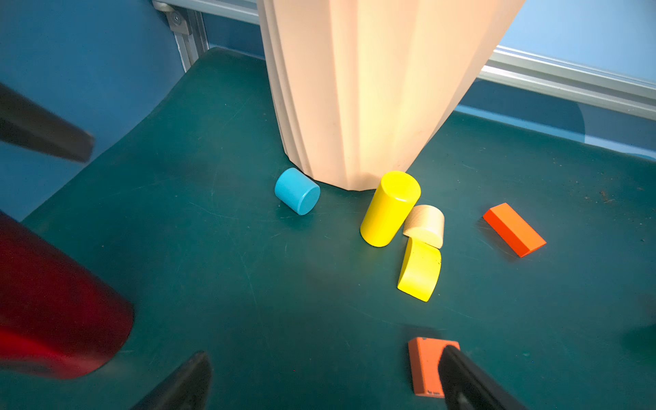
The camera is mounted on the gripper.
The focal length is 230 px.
left or right from the gripper to the orange block at column 424, row 366 - right
which closer to hand, the peach flowerpot at column 372, row 89 or the red spray bottle at column 53, row 305 - the red spray bottle
required vertical fingertip shift to the orange block at column 424, row 366, wrist frame - 47 millimetres down
gripper advance to level with the orange block at column 424, row 366 - 25 millimetres
